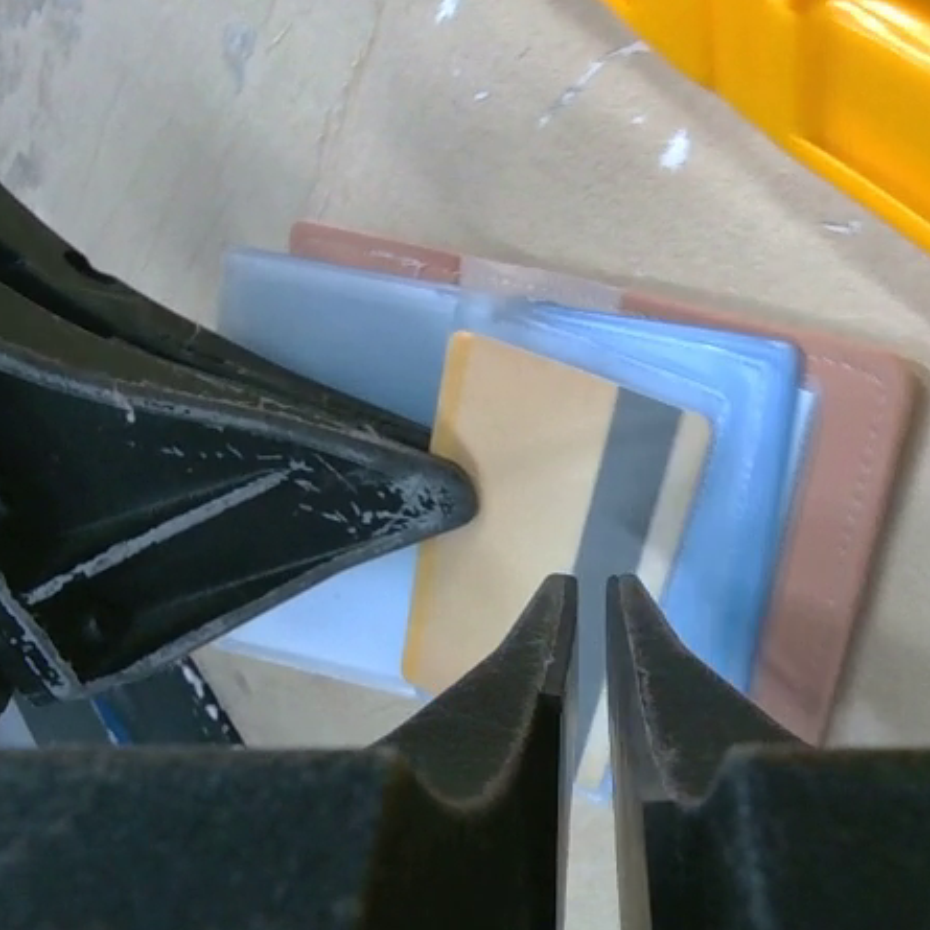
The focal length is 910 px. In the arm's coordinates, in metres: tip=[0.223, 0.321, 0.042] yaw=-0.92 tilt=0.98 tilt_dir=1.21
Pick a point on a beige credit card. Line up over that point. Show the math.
Beige credit card: at (579, 452)
Going straight down, the gripper lands at: (673, 568)
Offset right in the picture ≈ -0.016 m
Offset up in the picture ≈ 0.021 m
Picture right, in the arm's axes = (cos(yaw), sin(yaw)) = (cos(-0.92), sin(-0.92)) = (0.606, -0.796)
Picture up, in the arm's axes = (-sin(yaw), cos(yaw)) = (0.796, 0.606)
Move = offset right × picture right + offset up × picture up = -0.016 × (0.606, -0.796) + 0.021 × (0.796, 0.606) = (0.007, 0.025) m
New position = tip + move = (0.223, 0.321) + (0.007, 0.025) = (0.230, 0.346) m
Length of the move = √(0.007² + 0.025²) = 0.026 m
Lined up before moving (within 0.02 m)? 0.026 ≥ 0.02, so no
